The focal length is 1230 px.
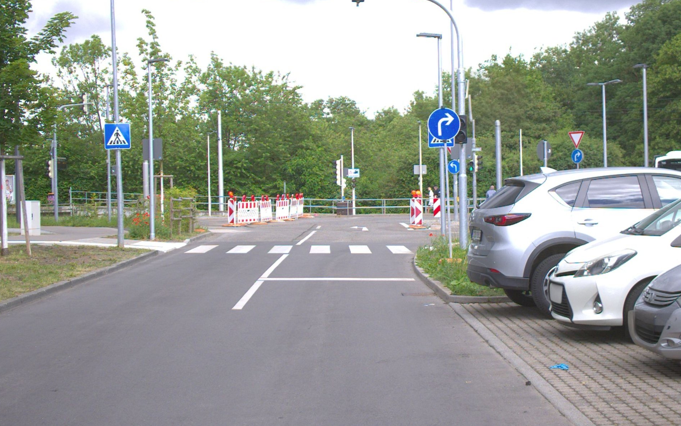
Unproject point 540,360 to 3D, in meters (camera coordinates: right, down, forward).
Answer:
(1.77, 1.29, 10.87)

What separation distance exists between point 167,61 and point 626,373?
3151 centimetres

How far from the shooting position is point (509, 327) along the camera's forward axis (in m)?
13.6

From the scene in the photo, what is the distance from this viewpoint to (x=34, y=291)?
17.2 metres

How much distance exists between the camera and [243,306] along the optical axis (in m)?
16.3

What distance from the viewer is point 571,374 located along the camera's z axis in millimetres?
9969

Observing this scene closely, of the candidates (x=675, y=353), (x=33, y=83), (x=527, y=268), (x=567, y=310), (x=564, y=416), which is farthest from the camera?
(x=33, y=83)

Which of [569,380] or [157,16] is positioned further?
[157,16]

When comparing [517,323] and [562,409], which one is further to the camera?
[517,323]

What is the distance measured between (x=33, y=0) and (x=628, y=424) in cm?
1763

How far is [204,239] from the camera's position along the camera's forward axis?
36.5 meters

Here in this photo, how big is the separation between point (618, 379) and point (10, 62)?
16734 millimetres

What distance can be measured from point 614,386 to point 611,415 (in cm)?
114

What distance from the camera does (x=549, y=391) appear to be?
30.0ft

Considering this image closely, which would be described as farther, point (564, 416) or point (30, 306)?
point (30, 306)

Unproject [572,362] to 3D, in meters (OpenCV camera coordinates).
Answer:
(1.99, 1.28, 10.57)

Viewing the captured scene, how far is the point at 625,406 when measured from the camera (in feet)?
27.9

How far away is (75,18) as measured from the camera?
2356 centimetres

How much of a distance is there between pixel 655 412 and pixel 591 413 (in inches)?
16.6

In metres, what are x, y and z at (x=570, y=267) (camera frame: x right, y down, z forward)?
(2.22, 0.52, 11.89)

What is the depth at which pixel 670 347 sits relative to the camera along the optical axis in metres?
9.15

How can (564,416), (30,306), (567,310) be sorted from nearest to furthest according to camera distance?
(564,416) < (567,310) < (30,306)

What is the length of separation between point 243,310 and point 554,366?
6.10 m
